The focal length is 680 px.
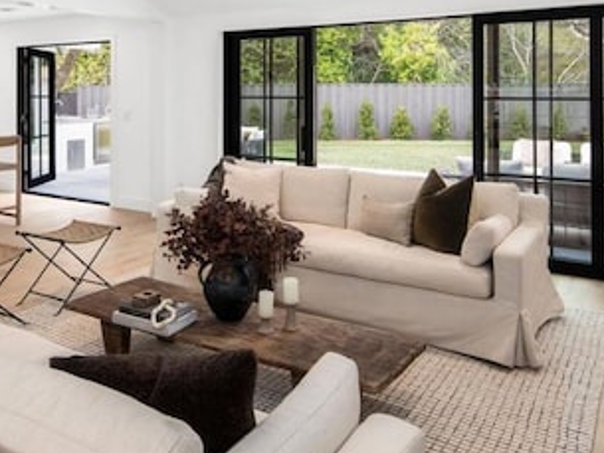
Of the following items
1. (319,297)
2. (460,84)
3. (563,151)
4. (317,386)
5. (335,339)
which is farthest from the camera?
(460,84)

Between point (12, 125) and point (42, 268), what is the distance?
4571mm

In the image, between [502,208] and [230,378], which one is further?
[502,208]

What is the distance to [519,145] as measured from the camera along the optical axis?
564 centimetres

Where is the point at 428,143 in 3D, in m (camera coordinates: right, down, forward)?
(2.14, -1.45, 12.24)

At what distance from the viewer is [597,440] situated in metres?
3.01

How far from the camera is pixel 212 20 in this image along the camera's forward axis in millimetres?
7101

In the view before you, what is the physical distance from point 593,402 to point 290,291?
1472 mm

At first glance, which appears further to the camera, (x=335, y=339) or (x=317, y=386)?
(x=335, y=339)

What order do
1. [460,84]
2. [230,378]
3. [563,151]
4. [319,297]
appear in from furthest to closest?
[460,84] > [563,151] > [319,297] > [230,378]

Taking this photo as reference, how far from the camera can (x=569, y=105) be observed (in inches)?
213

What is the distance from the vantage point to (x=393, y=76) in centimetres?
1337

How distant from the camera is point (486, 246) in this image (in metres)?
3.79

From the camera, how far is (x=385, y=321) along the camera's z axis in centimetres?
404

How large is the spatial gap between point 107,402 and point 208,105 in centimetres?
635

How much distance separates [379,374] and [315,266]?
1581 millimetres

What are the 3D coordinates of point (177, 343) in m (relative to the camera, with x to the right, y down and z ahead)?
(-0.57, 0.53, 3.10)

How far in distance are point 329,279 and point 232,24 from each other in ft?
12.5

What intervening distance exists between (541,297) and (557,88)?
1989 millimetres

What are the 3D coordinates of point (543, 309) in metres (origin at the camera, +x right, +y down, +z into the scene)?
(1.37, 0.47, 4.24)

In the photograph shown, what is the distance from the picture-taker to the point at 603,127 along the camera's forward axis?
17.4ft

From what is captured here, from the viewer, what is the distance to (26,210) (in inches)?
306

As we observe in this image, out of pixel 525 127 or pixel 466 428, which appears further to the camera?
pixel 525 127
